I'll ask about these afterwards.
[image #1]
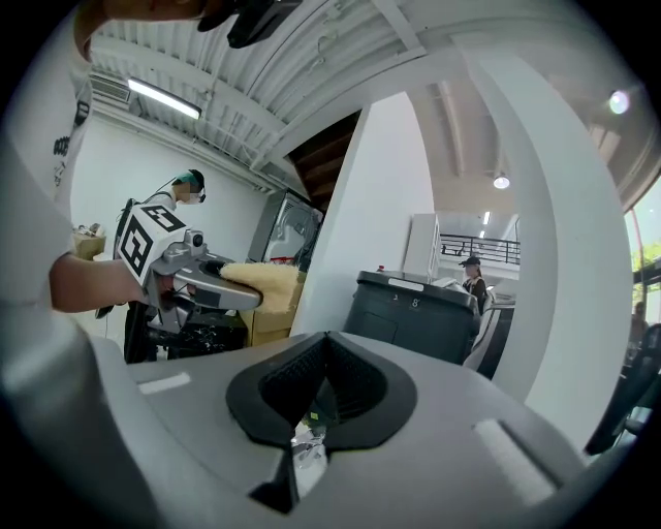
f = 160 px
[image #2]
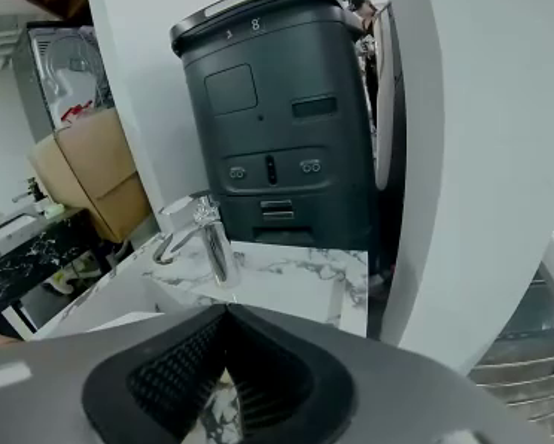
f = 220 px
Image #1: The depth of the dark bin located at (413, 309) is 52.4 cm.
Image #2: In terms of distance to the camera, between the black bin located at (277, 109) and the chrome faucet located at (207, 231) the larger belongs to the black bin.
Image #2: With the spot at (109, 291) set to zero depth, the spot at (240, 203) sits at 39.5 cm.
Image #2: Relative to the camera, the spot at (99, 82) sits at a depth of 105.8 cm.
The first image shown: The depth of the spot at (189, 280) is 13.1 cm.
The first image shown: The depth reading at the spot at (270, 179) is 261.5 cm.
